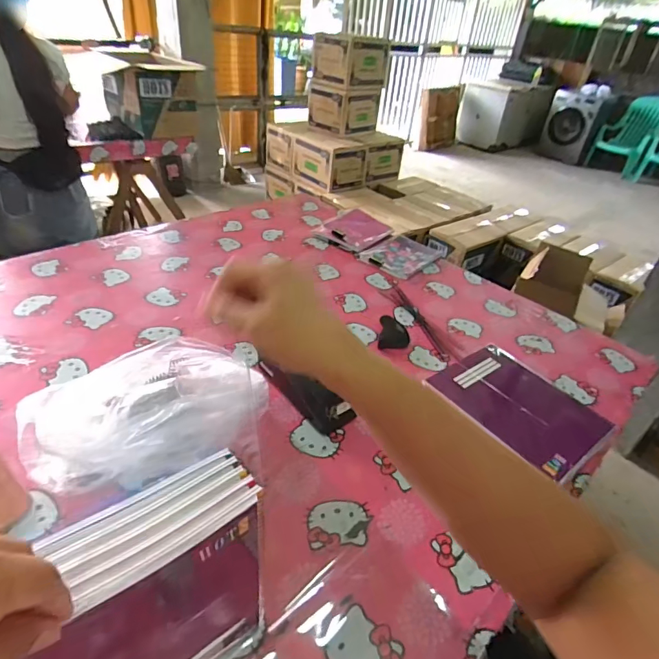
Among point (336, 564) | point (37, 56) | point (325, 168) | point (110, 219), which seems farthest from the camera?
point (325, 168)

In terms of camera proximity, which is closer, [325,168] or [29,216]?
[29,216]

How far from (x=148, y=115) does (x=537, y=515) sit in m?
2.122

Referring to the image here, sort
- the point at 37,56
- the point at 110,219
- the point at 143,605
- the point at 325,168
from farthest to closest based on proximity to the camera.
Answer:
the point at 325,168 > the point at 110,219 > the point at 37,56 > the point at 143,605

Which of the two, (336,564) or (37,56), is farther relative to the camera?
(37,56)

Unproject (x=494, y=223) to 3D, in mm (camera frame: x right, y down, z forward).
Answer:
(981, -628, 2537)

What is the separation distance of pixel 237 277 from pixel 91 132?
2128 millimetres

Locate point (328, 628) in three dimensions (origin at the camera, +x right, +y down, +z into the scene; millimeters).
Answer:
(-1, 342, 487)

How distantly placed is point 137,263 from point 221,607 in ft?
2.797

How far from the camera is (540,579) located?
27.0 cm

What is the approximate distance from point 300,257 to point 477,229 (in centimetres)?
164.4

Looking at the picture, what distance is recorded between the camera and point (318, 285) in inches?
42.55

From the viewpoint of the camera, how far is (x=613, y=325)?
5.844 feet

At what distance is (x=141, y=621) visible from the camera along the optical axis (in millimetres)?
468

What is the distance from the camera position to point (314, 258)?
118.0 cm

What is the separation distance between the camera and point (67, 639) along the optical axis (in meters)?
0.442

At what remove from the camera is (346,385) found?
27.1 cm

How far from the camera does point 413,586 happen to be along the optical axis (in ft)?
1.752

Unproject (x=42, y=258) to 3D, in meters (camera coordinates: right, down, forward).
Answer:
(-0.713, -0.176, 1.060)

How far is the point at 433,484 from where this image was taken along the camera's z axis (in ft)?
0.949

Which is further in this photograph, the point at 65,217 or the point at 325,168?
the point at 325,168

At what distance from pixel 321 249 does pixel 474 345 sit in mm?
523

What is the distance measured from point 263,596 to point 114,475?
0.252 meters
